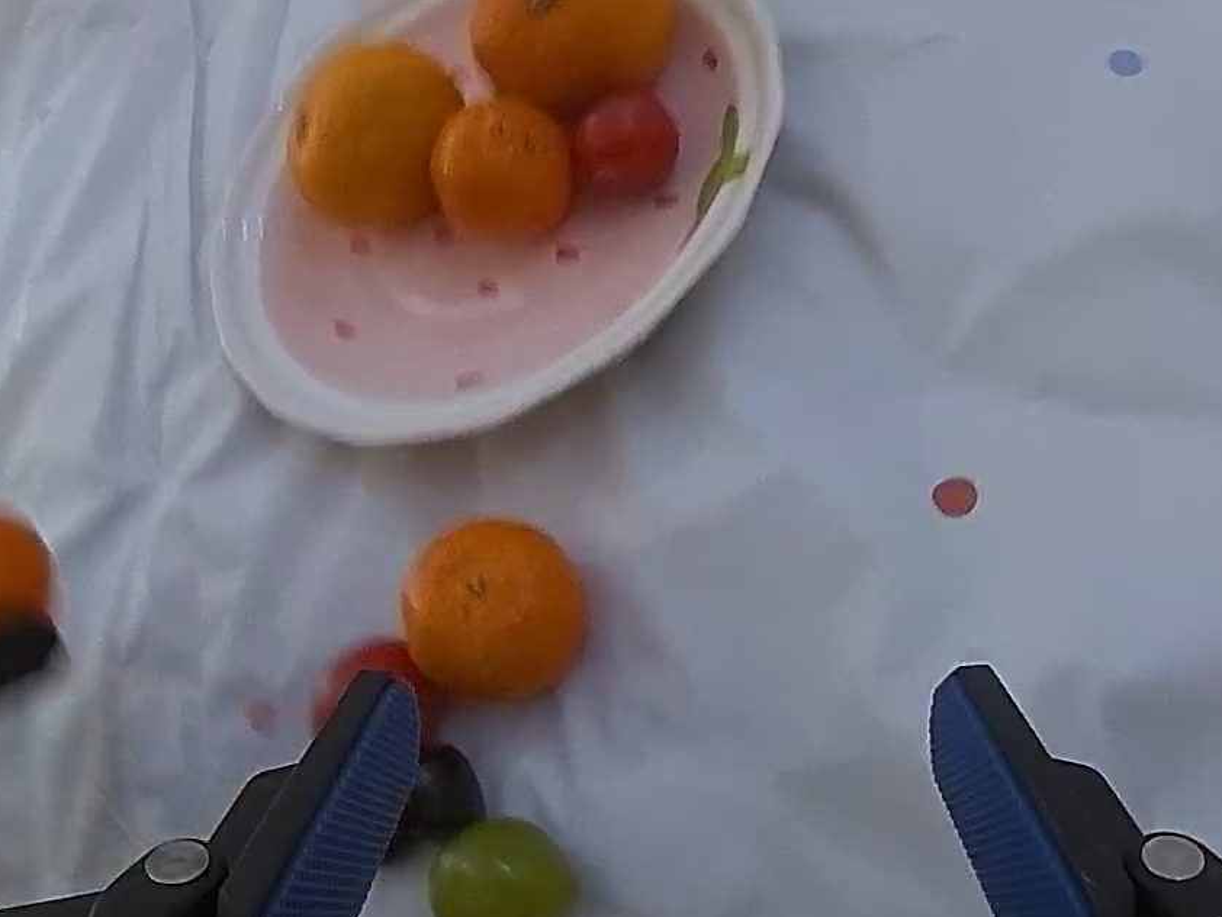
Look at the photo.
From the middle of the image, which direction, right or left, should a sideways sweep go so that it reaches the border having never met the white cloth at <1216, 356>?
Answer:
left
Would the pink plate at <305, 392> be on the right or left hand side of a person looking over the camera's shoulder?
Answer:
left
